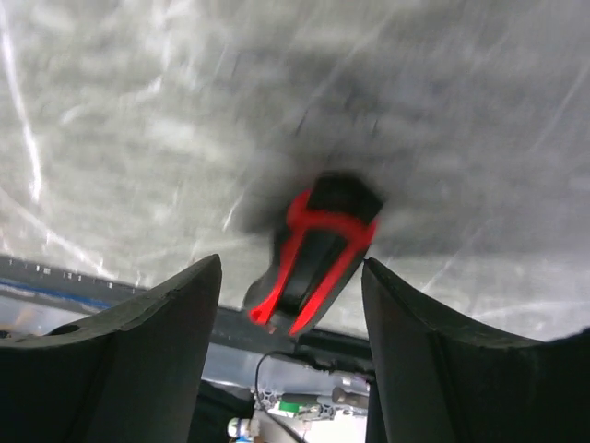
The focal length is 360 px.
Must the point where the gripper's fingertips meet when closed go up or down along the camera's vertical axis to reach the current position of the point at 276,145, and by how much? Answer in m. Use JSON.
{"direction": "up", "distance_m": 0.040}

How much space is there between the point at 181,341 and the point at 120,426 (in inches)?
1.24

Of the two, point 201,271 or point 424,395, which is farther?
point 201,271

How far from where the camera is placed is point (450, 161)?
100 mm

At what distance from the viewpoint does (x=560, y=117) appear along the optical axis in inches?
3.21

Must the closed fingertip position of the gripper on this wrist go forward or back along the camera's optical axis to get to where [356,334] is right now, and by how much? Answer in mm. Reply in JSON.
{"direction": "forward", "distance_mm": 114}

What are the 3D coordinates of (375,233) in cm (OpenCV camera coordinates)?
(2.8, 0.6, 14.0)

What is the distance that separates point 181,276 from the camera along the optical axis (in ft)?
0.384

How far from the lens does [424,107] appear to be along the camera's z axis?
8.7 cm

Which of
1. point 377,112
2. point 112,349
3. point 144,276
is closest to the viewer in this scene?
point 112,349

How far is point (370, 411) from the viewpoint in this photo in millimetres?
293

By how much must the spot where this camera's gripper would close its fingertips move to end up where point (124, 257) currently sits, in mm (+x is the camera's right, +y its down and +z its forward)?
(-101, 5, 68)

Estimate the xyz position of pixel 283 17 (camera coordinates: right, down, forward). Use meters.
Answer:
(-0.004, -0.042, 0.074)

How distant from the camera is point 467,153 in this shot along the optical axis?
0.096m

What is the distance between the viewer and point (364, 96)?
0.087m

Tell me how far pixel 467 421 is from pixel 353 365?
0.274 metres

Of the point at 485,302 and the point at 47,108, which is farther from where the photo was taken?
the point at 485,302

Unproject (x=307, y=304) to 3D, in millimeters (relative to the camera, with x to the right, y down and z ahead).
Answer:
(2, 36, 155)

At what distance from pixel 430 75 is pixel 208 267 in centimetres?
9.6

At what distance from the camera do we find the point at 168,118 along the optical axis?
0.107 meters

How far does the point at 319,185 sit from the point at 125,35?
0.218 feet

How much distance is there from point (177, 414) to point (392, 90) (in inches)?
4.09

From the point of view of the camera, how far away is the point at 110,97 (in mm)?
104

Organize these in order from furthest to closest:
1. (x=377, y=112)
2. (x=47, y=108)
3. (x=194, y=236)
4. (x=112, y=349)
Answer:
1. (x=194, y=236)
2. (x=47, y=108)
3. (x=377, y=112)
4. (x=112, y=349)

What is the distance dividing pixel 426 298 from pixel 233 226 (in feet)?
0.287

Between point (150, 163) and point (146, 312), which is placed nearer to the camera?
point (146, 312)

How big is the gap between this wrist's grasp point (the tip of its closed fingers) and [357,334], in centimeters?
13.8
